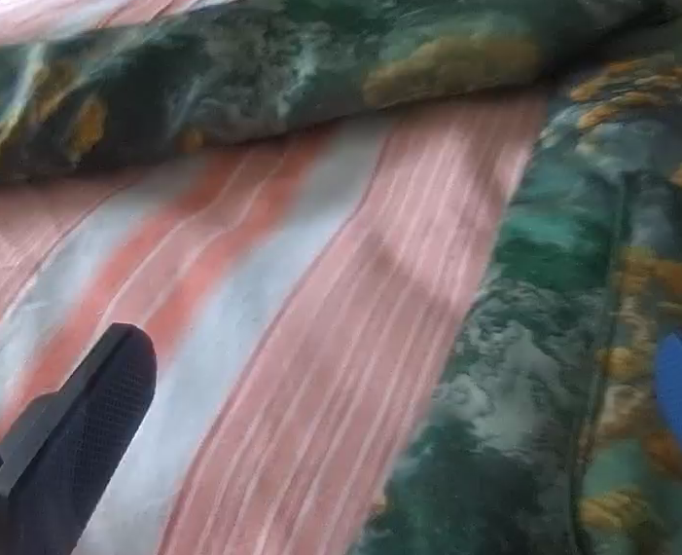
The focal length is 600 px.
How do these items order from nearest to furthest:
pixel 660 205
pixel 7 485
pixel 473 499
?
pixel 7 485, pixel 473 499, pixel 660 205

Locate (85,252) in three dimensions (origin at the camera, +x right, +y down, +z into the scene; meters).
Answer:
(-0.104, -0.006, 0.228)

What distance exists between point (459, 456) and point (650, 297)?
0.068m

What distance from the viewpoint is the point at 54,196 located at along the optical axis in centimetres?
25.4

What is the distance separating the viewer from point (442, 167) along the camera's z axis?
240 mm

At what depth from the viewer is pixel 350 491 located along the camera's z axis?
0.513 feet

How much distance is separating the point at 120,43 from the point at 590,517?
0.319 meters

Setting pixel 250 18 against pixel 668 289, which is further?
pixel 250 18

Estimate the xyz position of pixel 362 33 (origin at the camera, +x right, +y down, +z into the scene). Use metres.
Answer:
(0.010, -0.122, 0.284)

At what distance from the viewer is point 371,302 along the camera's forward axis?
19.8 centimetres

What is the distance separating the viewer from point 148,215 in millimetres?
240

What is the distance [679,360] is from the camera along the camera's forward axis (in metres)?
0.096

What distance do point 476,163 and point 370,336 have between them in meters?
0.095

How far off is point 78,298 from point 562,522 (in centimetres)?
17.9

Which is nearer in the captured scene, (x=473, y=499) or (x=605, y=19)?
(x=473, y=499)

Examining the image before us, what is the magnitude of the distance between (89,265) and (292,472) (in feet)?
0.389

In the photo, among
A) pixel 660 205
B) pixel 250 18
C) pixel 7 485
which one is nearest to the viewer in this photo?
pixel 7 485

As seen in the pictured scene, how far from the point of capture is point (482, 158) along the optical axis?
240 mm

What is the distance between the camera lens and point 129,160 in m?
0.260

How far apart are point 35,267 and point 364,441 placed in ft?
0.491

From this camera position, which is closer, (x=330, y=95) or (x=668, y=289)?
(x=668, y=289)

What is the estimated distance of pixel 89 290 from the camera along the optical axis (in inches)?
8.43

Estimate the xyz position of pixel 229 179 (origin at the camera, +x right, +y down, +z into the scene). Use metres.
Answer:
(-0.049, -0.041, 0.254)
